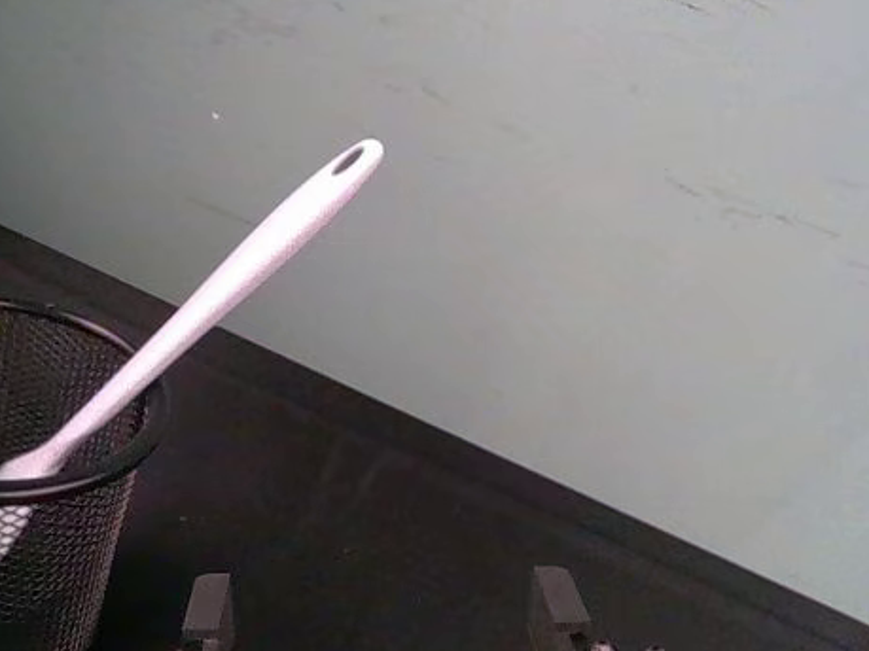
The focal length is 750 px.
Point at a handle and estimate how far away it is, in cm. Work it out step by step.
Location: (334, 186)
Endpoints: (49, 451), (379, 143)
Apparent size = sqrt((379 - 49)^2 + (451 - 143)^2) = 451 px
Real size ≈ 13.2 cm
Depth = focal length * real size / apparent size = 750 * 13.2 / 451 = 22.0 cm
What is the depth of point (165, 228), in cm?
79.7
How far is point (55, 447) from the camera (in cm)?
22.1
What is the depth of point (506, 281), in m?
0.705
